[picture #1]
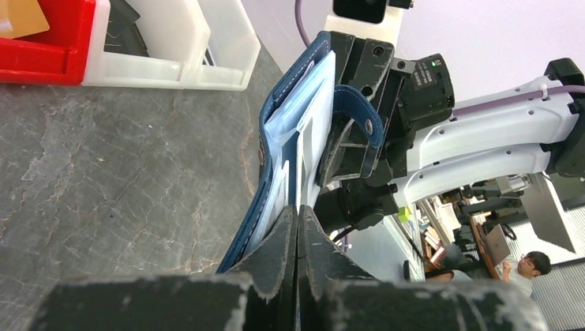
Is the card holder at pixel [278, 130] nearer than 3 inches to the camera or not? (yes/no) No.
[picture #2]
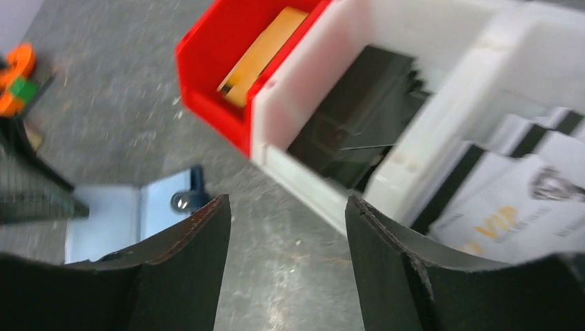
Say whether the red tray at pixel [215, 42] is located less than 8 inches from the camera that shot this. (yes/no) No.
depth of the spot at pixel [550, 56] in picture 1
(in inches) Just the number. 24.5
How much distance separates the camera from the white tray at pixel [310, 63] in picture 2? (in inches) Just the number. 9.4
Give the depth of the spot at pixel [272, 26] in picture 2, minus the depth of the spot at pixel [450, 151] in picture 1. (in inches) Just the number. -2.3
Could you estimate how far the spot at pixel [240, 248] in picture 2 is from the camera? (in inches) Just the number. 11.0
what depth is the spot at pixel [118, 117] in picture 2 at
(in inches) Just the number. 16.2
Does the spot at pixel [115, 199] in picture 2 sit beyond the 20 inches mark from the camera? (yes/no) No.
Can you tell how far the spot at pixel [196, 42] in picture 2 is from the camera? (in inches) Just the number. 11.5
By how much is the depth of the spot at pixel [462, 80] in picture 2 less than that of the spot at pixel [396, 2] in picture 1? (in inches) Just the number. 3.2
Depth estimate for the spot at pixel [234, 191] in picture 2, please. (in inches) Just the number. 11.9
